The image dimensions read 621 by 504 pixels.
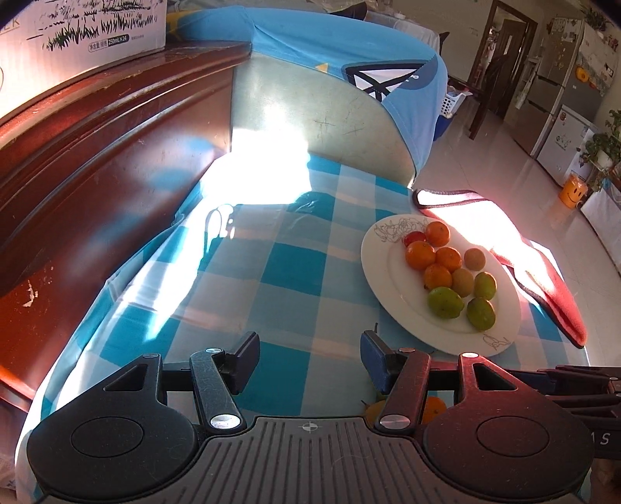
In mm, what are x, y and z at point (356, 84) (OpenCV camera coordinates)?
(62, -255, 340)

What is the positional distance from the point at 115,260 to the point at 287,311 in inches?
6.55

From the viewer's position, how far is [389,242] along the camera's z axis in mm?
316

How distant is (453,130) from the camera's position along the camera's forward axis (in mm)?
1915

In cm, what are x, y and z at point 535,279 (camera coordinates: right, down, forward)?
(30.5, 1.6, 30.8)

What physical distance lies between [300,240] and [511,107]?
403.2cm

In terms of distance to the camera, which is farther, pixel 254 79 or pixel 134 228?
pixel 254 79

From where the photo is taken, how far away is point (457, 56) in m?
3.092

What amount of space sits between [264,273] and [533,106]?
3543 millimetres

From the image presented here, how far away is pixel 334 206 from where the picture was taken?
0.364m

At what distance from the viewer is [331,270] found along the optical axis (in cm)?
28.5

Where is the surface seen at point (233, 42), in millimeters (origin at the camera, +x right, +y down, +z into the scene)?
(-104, -302, 291)

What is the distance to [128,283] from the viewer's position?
23.7 cm

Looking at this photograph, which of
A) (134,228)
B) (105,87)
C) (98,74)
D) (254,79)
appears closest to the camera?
(105,87)

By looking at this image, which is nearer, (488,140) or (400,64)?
(400,64)

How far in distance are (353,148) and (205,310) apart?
327 mm

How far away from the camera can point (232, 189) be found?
1.166 feet

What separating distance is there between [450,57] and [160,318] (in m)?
4.870

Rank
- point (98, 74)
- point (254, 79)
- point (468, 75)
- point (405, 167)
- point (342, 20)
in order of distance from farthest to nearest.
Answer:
1. point (468, 75)
2. point (405, 167)
3. point (254, 79)
4. point (342, 20)
5. point (98, 74)

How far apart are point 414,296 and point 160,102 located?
1.013ft

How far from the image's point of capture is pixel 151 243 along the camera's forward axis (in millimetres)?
263

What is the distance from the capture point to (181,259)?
0.266m

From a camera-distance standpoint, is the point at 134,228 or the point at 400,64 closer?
the point at 134,228
